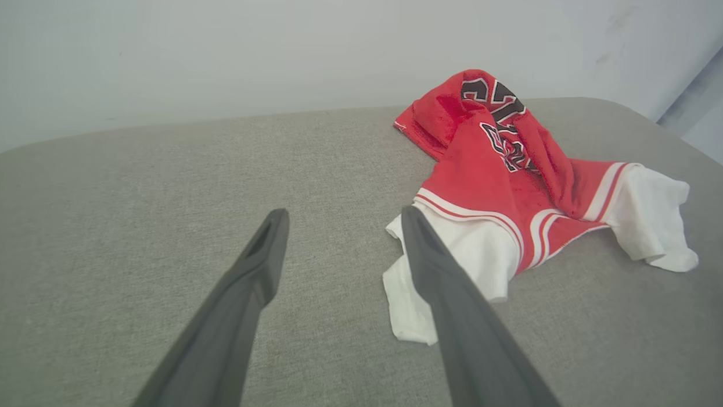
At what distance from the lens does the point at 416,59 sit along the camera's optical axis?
22.15 inches

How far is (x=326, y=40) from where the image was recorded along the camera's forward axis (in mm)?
492

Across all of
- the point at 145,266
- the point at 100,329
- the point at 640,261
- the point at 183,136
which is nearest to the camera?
the point at 100,329

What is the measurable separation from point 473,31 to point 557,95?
35.5 centimetres

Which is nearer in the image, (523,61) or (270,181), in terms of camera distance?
(270,181)

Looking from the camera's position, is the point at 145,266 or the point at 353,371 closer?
the point at 353,371

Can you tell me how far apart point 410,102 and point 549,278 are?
19.00 inches

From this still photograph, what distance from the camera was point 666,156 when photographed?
41.6 cm

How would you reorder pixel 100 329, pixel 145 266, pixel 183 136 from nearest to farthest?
pixel 100 329, pixel 145 266, pixel 183 136

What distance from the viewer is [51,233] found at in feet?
0.771

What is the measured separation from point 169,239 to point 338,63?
0.427 m

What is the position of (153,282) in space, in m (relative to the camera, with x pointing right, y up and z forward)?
(-0.158, -0.060, 0.212)

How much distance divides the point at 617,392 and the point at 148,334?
0.331 m

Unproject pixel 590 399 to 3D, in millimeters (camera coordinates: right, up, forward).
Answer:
(160, -136, 194)

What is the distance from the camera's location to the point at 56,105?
446 millimetres

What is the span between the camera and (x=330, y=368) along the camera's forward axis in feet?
0.616

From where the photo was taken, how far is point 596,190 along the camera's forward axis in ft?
0.889

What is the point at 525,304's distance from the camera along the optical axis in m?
0.229

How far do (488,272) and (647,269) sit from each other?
0.657 feet

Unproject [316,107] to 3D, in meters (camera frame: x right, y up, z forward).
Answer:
(-0.093, 0.196, 0.579)

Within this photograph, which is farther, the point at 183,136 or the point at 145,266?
the point at 183,136

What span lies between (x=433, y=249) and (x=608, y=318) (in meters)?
0.247

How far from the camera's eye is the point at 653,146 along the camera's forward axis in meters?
0.433
